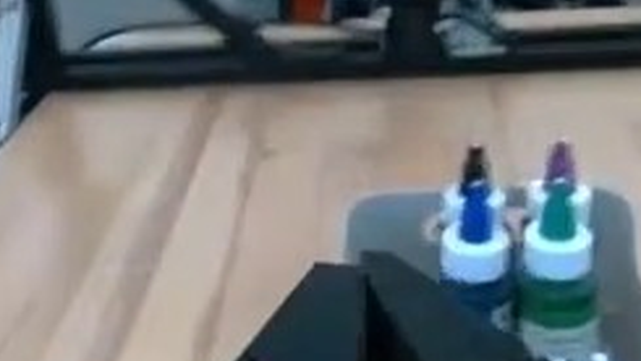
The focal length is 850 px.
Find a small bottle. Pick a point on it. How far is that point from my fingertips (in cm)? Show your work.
Where the fingertips would meet: at (359, 282), depth ≈ 10.9 cm
Small bottle: at (472, 239), depth ≈ 35.4 cm
Forward = object depth - fingertip depth = 35.4 - 10.9 = 24.5 cm
Right of the fingertips ≈ 7.1 cm
Down from the fingertips ≈ 2.4 cm
Straight-line distance = √(forward² + right² + down²) = √(24.5² + 7.1² + 2.4²) = 25.6 cm
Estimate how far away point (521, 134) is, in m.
0.660
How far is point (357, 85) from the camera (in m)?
0.784
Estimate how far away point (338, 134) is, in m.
0.688
